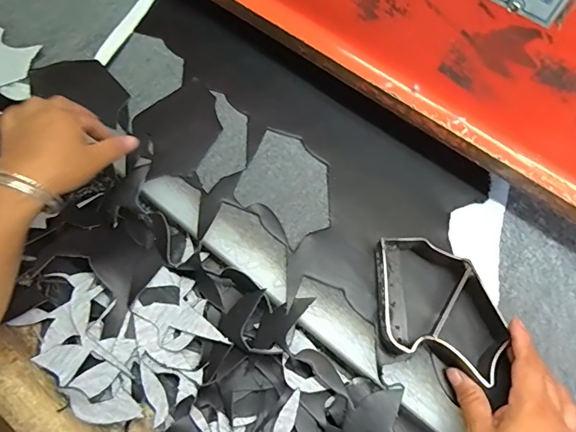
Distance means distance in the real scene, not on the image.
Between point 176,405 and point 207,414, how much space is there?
30 mm

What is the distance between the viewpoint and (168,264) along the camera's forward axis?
0.46 meters

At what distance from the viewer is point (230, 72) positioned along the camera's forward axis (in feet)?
1.79

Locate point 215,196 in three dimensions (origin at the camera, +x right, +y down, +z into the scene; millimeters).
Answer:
(-81, -23, 473)

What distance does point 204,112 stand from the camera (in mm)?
511

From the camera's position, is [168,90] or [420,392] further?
[168,90]

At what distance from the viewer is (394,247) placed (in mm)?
437

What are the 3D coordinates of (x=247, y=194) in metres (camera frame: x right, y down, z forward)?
(-0.046, -0.025, 0.476)

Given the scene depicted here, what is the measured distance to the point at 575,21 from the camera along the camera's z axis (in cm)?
30.3

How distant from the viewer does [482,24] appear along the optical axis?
34.8cm

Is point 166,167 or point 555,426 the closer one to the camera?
point 555,426

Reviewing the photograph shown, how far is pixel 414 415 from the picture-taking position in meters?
0.39

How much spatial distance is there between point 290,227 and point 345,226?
6.0 centimetres

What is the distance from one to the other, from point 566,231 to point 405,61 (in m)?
0.26

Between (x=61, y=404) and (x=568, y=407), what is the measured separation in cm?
44.5

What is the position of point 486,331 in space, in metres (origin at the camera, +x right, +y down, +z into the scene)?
(0.197, 0.114, 0.426)

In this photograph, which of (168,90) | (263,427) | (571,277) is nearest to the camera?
(263,427)

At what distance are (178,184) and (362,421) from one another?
0.989 feet

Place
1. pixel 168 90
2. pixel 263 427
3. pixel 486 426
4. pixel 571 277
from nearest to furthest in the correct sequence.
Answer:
pixel 486 426
pixel 263 427
pixel 571 277
pixel 168 90

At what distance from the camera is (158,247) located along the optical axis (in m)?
0.48

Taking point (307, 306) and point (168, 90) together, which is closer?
point (307, 306)

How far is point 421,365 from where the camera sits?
413 millimetres

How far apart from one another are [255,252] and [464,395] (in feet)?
0.77
